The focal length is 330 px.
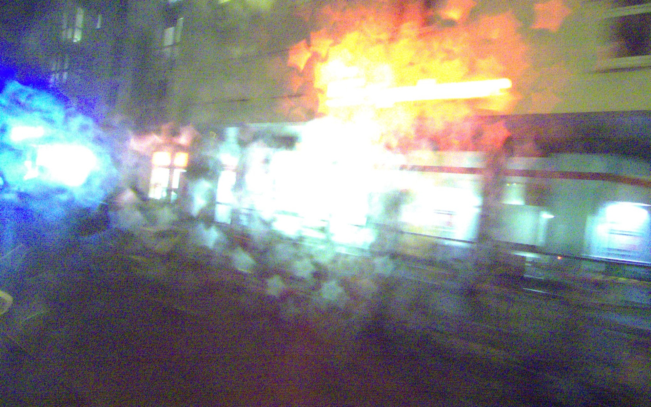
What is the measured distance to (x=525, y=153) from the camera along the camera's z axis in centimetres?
725

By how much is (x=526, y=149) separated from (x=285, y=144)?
6574 millimetres

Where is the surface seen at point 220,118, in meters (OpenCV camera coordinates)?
(-3.09, -2.63, 9.70)

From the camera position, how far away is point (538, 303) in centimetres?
669

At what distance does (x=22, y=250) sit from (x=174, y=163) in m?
5.18

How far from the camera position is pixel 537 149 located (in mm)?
7142

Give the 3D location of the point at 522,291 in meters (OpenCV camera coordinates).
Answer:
(4.17, 1.62, 7.14)

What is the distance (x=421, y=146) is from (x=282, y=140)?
4441mm

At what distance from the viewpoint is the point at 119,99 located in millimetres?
17974

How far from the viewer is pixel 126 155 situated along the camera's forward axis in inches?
694

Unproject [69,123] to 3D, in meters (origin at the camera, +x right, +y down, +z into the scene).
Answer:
(-16.83, -5.59, 21.88)

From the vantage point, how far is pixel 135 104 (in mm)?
17724

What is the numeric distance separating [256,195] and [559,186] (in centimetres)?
859

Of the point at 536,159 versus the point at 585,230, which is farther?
the point at 536,159

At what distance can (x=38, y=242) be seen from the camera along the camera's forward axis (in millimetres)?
7261

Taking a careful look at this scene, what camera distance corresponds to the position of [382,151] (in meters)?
9.03

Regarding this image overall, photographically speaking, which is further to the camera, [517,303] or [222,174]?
[222,174]

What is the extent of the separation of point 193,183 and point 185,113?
5629 mm

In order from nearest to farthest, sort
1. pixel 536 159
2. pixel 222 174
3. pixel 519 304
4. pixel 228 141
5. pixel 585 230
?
pixel 519 304
pixel 585 230
pixel 536 159
pixel 228 141
pixel 222 174

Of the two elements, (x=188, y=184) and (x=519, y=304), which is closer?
(x=519, y=304)

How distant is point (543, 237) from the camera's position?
7.04 m

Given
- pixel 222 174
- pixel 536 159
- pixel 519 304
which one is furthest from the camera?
pixel 222 174

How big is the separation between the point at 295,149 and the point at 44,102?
2278 centimetres
